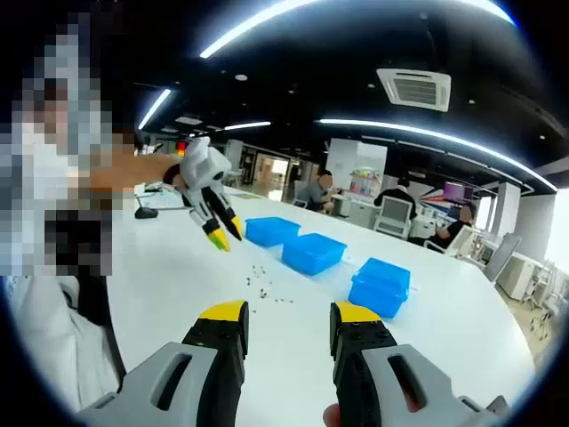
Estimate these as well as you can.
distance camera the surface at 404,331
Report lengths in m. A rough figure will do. 0.23 m
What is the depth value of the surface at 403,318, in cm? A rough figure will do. 27 cm
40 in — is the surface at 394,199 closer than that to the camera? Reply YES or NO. NO
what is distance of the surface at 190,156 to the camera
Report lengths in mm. 275 mm
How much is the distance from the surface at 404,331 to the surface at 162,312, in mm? 382 mm
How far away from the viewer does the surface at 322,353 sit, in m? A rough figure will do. 0.19 m
